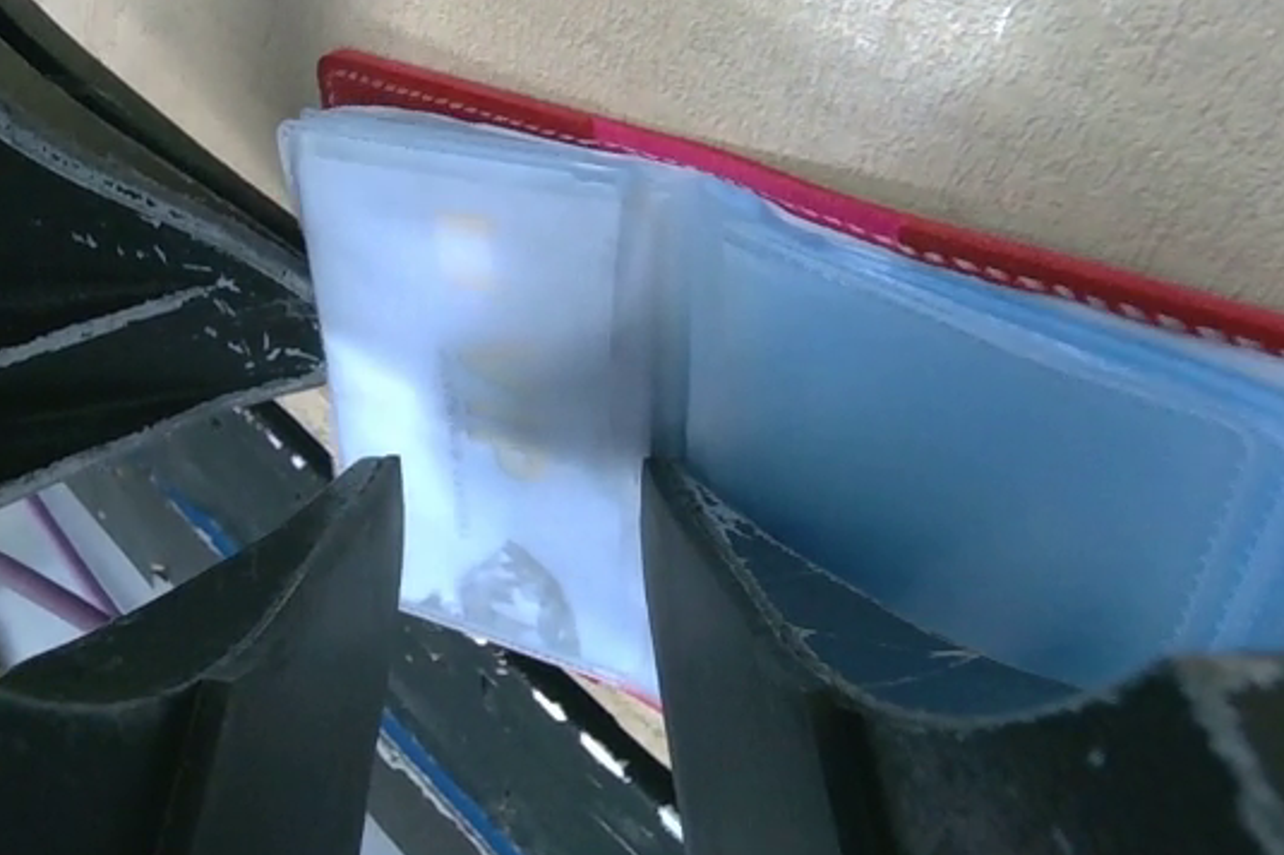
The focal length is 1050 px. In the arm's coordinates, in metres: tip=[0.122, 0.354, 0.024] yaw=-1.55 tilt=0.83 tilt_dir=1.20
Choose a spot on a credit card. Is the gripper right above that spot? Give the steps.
Credit card: at (495, 411)
Where the gripper would land: (556, 464)
Error right in the image ≈ -0.010 m
Error up in the image ≈ 0.006 m
Image right, in the arm's axes = (cos(yaw), sin(yaw)) = (cos(-1.55), sin(-1.55)) = (0.021, -1.000)
Image up, in the arm's axes = (-sin(yaw), cos(yaw)) = (1.000, 0.021)
Move = error right × image right + error up × image up = -0.010 × (0.021, -1.000) + 0.006 × (1.000, 0.021) = (0.006, 0.010) m
Goal = tip + move = (0.122, 0.354) + (0.006, 0.010) = (0.128, 0.364) m
Length of the move = √(0.006² + 0.010²) = 0.012 m
Lined up (within 0.02 m)? 0.012 < 0.02, so yes
